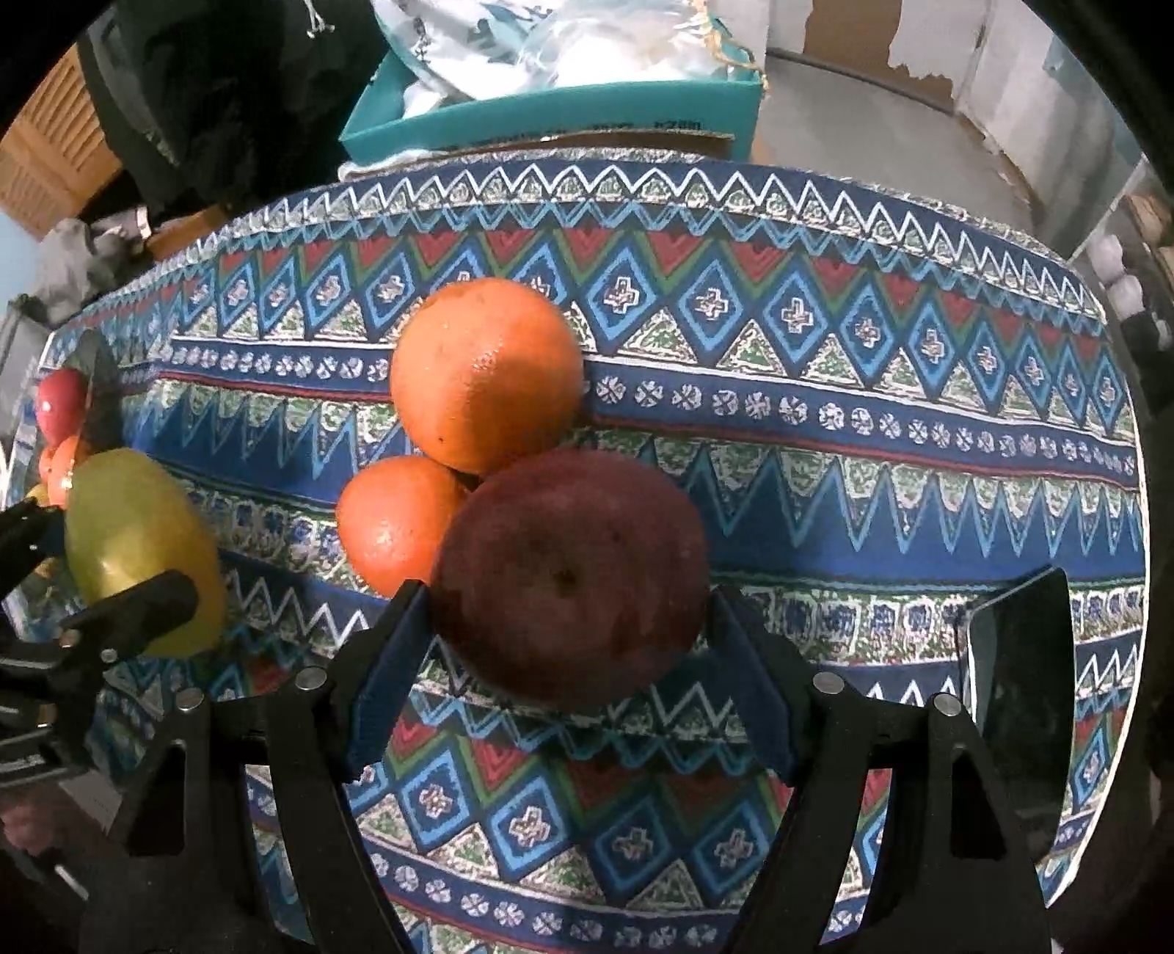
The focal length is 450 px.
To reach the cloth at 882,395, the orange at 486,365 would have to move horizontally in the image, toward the right.
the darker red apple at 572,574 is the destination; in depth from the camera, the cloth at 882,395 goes closer
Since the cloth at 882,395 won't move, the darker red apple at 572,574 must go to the right in the image to meet it.
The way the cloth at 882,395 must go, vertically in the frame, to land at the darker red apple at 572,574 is down.
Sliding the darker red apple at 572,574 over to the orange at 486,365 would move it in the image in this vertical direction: up.
